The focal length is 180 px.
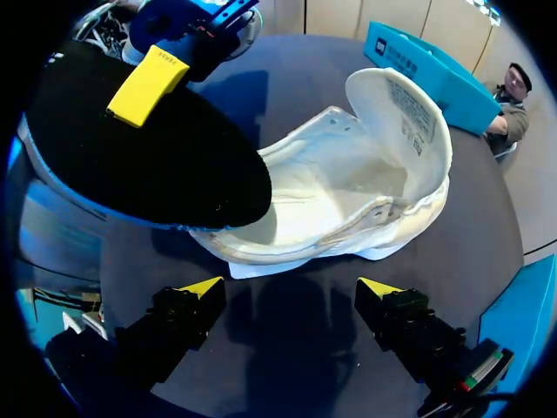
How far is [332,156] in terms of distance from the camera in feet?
0.48

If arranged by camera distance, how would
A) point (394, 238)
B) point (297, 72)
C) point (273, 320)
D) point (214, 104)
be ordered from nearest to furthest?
point (394, 238) < point (273, 320) < point (214, 104) < point (297, 72)

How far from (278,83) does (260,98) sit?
0.07 meters

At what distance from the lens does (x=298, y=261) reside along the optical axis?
6.84 inches

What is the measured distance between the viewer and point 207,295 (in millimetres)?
84

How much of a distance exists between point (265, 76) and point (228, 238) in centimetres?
38.8

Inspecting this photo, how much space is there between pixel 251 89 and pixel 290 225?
11.93 inches

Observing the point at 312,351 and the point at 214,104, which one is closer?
the point at 312,351

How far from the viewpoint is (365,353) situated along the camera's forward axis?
149mm

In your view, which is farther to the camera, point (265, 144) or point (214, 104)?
point (214, 104)

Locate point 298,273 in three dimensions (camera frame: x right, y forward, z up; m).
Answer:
(0.008, 0.185, -0.062)

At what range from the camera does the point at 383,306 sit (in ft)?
0.22

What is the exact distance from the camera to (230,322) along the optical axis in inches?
6.52

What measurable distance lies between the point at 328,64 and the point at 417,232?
45.1cm

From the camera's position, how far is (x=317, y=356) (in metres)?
0.15

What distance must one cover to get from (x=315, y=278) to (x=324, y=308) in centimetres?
3.5

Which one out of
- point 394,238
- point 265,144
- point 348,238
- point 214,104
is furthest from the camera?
point 214,104

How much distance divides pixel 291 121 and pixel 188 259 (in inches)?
9.63

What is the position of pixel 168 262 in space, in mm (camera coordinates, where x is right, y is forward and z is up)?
(-154, 187, -61)

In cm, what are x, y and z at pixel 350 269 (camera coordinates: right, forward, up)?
(6.4, 18.5, -6.0)

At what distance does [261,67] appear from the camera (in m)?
0.34

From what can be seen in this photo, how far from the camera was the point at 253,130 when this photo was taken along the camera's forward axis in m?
0.26

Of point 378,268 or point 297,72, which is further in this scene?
point 297,72
